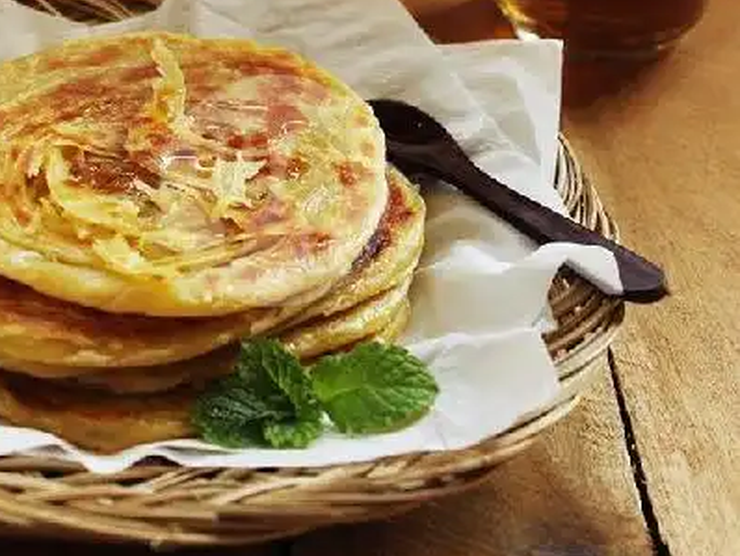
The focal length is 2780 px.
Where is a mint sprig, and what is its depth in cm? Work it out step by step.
Pixel: (313, 395)
Endpoints: (194, 410), (434, 382)
Span in pixels = √((434 - 194)² + (410 - 382)²) = 242 px
Physical span ≈ 7.2 cm
Distance = focal length × physical span / span in pixels = 2780 × 7.2 / 242 = 82.7 cm
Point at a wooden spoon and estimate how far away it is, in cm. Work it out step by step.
Pixel: (501, 199)
Endpoints: (370, 103), (664, 296)
Span in pixels = √((664 - 370)² + (296 - 103)²) = 352 px
Physical span ≈ 12.0 cm
Distance = focal length × physical span / span in pixels = 2780 × 12.0 / 352 = 94.8 cm
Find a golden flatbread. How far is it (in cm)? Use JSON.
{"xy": [64, 326], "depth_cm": 82.3}
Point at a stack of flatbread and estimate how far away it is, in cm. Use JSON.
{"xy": [131, 229], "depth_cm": 85.2}
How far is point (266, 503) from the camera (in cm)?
77.6
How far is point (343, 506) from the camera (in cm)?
78.0
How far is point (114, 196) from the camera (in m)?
0.874
